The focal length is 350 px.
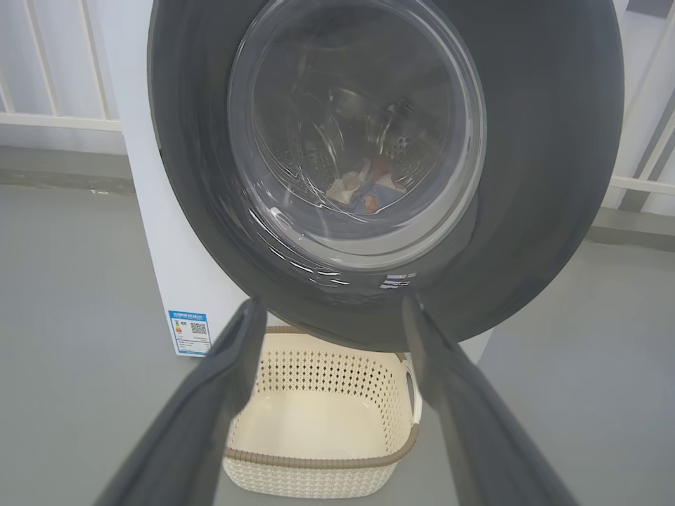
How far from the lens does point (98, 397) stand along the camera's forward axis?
565 mm

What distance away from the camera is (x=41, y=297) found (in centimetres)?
69.7

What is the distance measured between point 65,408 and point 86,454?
0.094 meters

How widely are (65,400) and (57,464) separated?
10.5cm

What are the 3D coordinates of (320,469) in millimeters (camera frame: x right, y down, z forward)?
(-19, 244, 389)

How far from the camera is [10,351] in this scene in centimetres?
60.3

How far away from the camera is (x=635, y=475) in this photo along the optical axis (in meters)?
0.521

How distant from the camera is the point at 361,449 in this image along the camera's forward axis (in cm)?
51.6

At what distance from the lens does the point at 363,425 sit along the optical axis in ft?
1.805

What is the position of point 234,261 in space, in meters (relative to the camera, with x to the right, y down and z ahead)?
(-0.117, 0.010, 0.394)

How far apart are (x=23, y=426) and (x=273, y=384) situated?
38.1cm

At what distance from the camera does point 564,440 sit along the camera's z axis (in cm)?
57.3

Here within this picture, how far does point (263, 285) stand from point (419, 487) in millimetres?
377

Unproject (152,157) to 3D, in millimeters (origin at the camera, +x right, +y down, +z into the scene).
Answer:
(-218, -114, 405)

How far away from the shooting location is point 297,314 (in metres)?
0.399

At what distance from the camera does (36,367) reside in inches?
23.21

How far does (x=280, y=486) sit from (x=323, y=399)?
180 mm
